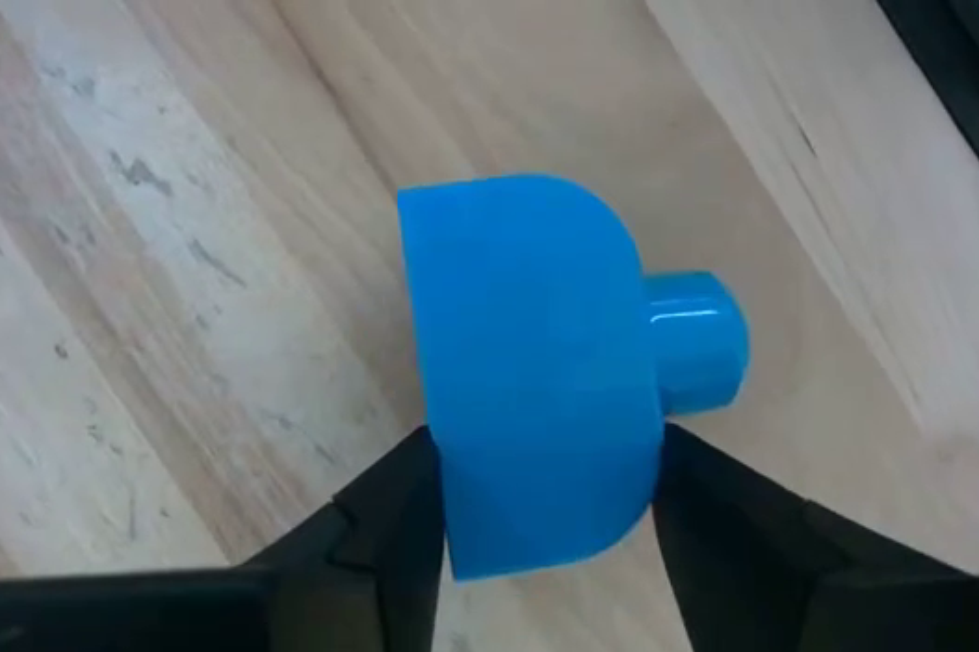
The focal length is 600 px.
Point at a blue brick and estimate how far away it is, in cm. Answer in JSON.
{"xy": [534, 363], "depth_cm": 9.4}
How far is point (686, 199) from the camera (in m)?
0.127
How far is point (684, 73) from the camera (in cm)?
12.8
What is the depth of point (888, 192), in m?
0.129
